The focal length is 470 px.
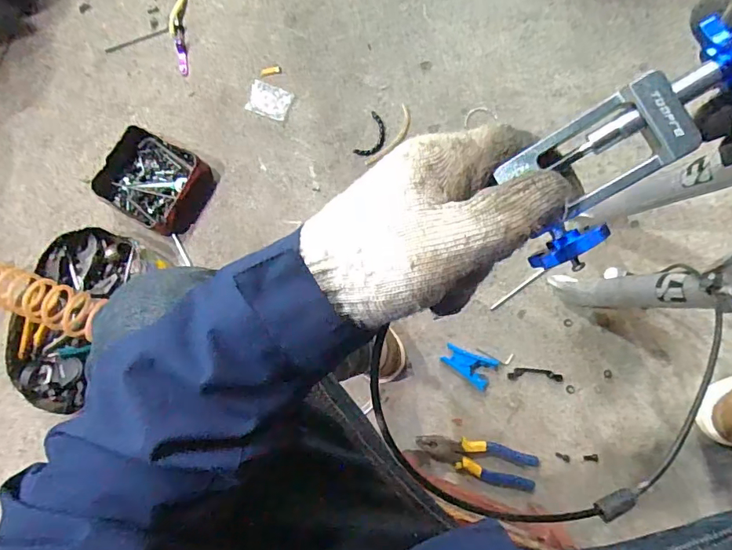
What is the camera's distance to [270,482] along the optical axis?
0.318 metres

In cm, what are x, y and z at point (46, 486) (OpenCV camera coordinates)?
(-16.9, 11.2, 24.9)

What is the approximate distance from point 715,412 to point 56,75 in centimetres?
125.3

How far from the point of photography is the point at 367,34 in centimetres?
85.3

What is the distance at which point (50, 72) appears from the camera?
0.889 metres

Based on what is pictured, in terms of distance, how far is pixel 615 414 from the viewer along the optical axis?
757mm

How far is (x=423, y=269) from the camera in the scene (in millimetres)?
199

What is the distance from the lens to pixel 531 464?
75.3 centimetres

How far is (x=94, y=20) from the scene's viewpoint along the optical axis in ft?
2.868

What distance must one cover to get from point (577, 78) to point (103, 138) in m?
0.848

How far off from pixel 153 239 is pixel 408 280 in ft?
2.403

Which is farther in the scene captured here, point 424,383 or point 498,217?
point 424,383

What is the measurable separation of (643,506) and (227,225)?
82.0 cm

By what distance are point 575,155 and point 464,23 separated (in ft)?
2.439

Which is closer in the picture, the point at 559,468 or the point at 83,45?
the point at 559,468

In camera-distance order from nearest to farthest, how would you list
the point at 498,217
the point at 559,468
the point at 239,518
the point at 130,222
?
the point at 498,217 → the point at 239,518 → the point at 559,468 → the point at 130,222

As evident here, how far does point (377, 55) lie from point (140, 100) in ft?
1.467

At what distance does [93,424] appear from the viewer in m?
0.242

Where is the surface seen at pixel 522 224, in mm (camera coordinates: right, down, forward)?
(67, -22, 200)

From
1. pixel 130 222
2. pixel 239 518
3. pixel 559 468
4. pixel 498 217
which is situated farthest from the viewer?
pixel 130 222

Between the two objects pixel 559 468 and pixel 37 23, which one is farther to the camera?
pixel 37 23

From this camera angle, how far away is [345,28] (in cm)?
85.4

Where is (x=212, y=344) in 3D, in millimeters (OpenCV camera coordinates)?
(-74, 33, 225)
